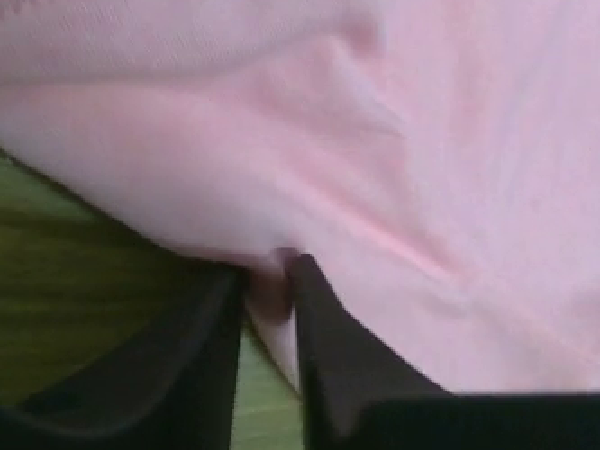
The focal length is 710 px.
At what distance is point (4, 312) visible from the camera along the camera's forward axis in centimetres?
12.7

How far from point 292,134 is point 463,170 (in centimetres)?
6.0

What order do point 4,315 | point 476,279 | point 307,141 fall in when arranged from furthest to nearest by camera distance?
1. point 476,279
2. point 307,141
3. point 4,315

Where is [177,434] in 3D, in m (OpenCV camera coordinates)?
(-0.013, 0.022, 0.076)

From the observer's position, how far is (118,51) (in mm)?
119

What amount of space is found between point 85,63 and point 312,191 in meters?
0.058

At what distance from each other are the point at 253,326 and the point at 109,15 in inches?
3.08

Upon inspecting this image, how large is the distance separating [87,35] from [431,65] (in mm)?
89

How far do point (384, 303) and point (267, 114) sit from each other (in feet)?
0.204

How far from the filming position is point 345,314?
0.110 m

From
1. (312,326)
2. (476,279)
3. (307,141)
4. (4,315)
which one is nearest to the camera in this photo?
(312,326)

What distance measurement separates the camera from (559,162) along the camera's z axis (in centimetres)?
21.4

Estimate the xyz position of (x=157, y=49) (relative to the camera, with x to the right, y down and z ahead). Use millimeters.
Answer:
(-25, -31, 124)

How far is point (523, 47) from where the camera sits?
0.629 ft

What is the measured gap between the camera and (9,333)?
5.05 inches

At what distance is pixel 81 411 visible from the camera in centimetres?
7.2

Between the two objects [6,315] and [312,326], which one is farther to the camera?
[6,315]

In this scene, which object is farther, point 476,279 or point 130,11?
point 476,279

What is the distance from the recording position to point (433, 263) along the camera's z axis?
7.42 inches

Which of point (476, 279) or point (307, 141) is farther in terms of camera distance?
point (476, 279)

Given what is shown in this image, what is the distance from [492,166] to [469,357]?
5.6cm

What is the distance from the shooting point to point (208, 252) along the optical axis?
0.146 metres

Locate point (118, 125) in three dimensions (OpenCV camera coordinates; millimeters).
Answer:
(-32, -18, 125)
